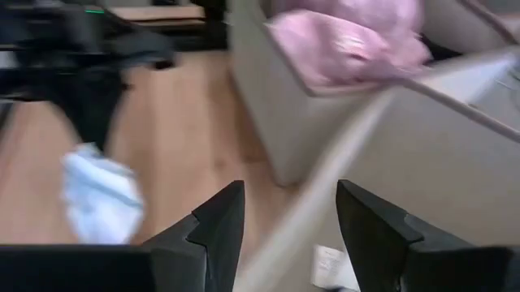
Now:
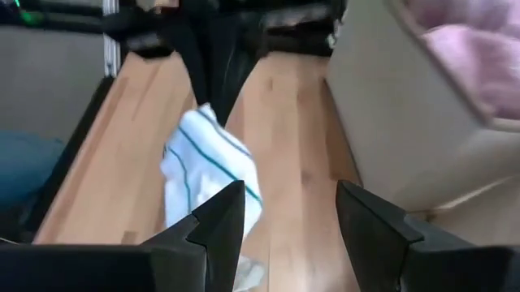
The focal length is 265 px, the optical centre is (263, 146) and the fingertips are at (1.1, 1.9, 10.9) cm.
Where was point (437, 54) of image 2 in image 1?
[277, 40]
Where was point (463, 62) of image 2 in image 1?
[304, 42]
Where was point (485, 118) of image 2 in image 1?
[312, 88]
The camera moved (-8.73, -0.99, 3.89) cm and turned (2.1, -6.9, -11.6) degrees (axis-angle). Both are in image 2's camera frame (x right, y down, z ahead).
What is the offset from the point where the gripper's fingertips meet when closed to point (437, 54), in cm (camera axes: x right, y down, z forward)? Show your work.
In image 1: (277, 40)
Lens distortion: small
With the camera's turn undone = (277, 40) rotated by (-2.1, 6.9, 11.6) degrees = (329, 57)
Shift in x = 329 - 437 = -108 px
Pixels from centre = 329 - 263 = 66 px
Depth = (focal length * move right - pixels from centre * move ahead) / shift = (265 * (-8.73) - 66 * 3.89) / (-108) = (-2313.45 - 256.74) / (-108) = -2570.19 / (-108) = 23.8 cm
Right of the camera ~ 15.9 cm
Down from the camera ~ -8.4 cm
From the fingertips = (right, down, depth) - fingertips = (15.9, -8.4, 23.8) - (1.1, 1.9, 10.9) = (14.8, -10.3, 12.9) cm
Between the fingers? no
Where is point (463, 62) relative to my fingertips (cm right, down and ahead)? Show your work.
In image 1: (304, 42)
Lens distortion: small
With the camera's turn undone = (304, 42) rotated by (-2.1, 6.9, 11.6) degrees = (356, 64)
Shift in x = 356 - 463 = -107 px
Pixels from centre = 356 - 263 = 93 px
Depth = (focal length * move right - pixels from centre * move ahead) / shift = (265 * (-8.73) - 93 * 3.89) / (-107) = (-2313.45 - 361.77) / (-107) = -2675.22 / (-107) = 25.0 cm
Right of the camera ~ 19.2 cm
Down from the camera ~ -8.1 cm
From the fingertips = (right, down, depth) - fingertips = (19.2, -8.1, 25.0) - (1.1, 1.9, 10.9) = (18.1, -10.0, 14.1) cm
Between the fingers? no
